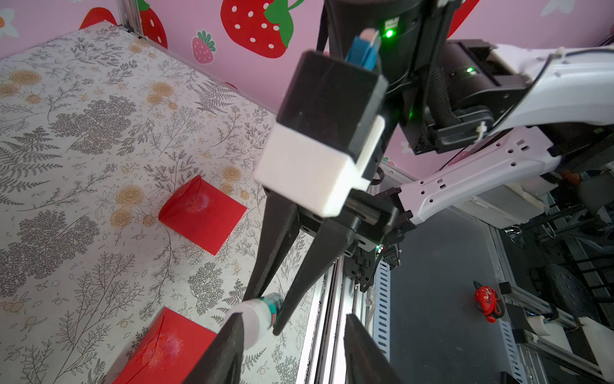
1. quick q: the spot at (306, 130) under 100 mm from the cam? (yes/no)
Yes.
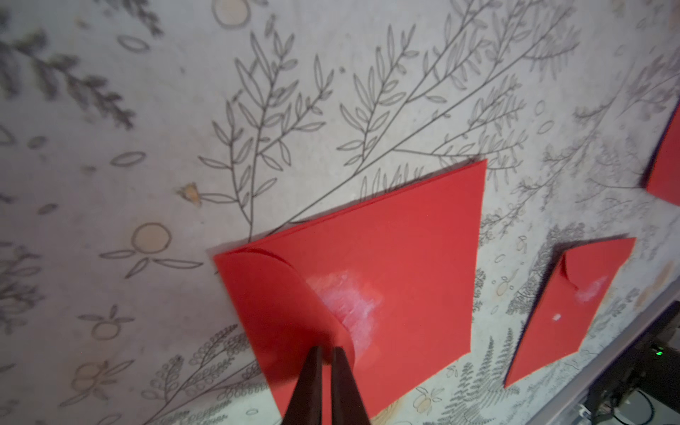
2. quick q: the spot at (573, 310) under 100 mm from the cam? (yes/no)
No.
